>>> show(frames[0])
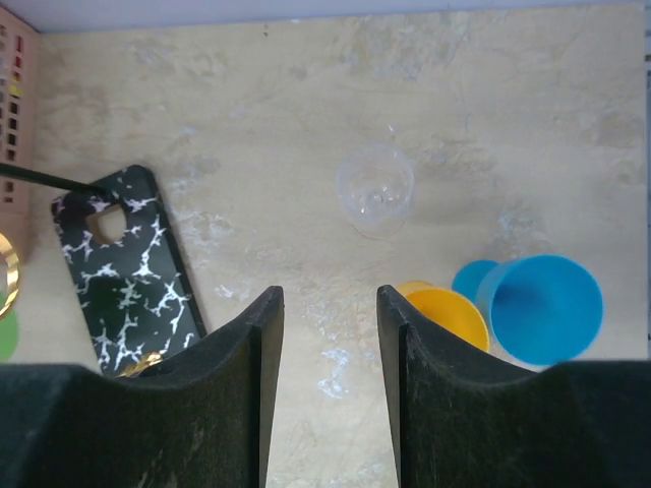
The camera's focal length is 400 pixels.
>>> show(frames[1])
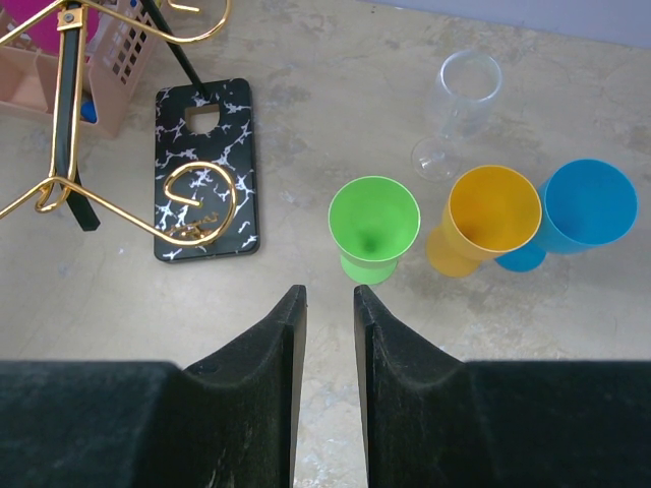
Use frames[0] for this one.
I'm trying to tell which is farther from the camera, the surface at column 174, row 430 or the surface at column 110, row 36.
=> Depth comparison of the surface at column 174, row 430 and the surface at column 110, row 36: the farther is the surface at column 110, row 36.
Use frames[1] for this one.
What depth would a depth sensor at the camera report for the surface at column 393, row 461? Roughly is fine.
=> Relative to the camera, the surface at column 393, row 461 sits at a depth of 7 cm.
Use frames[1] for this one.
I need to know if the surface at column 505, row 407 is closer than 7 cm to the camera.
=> Yes
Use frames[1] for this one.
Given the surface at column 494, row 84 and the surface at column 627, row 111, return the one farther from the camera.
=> Comparing the surface at column 494, row 84 with the surface at column 627, row 111, the object at greater depth is the surface at column 627, row 111.
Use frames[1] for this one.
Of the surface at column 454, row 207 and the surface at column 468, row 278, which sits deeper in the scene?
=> Comparing the surface at column 454, row 207 with the surface at column 468, row 278, the object at greater depth is the surface at column 468, row 278.
